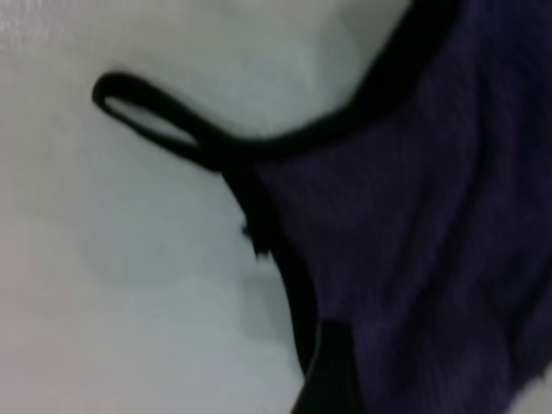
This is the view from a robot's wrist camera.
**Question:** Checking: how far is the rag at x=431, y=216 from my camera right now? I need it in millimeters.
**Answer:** 161

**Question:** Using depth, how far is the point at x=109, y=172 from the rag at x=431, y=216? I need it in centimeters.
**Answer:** 10.6

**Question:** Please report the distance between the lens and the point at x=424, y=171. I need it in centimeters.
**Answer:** 16.1

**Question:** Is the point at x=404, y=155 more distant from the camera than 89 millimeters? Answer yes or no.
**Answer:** Yes.

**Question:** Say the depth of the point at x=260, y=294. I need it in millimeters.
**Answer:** 182

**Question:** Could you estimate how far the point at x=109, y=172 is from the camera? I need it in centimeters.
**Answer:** 17.8

